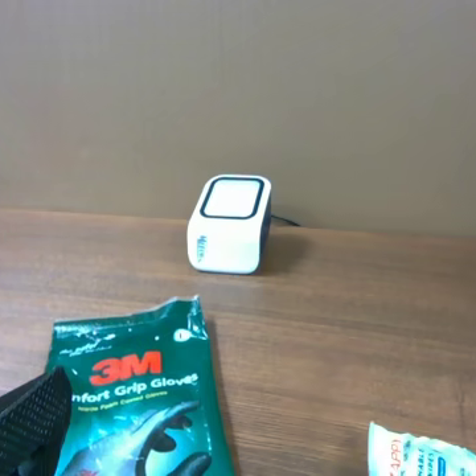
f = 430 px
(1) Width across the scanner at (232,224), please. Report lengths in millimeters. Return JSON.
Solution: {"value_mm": 95}
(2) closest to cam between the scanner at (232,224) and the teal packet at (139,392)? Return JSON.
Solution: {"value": "teal packet"}
